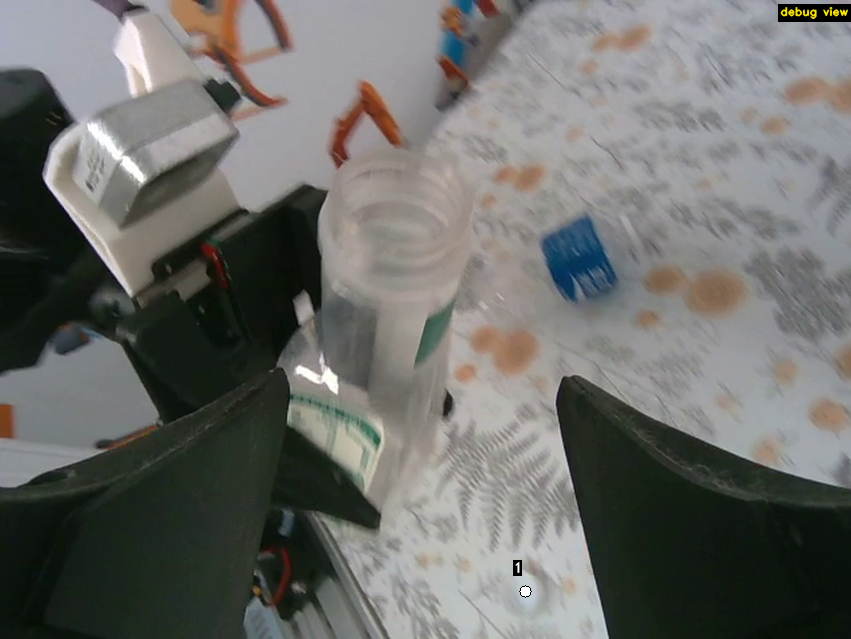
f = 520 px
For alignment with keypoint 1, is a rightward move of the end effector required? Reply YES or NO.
YES
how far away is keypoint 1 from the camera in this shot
I'd say 380 mm.
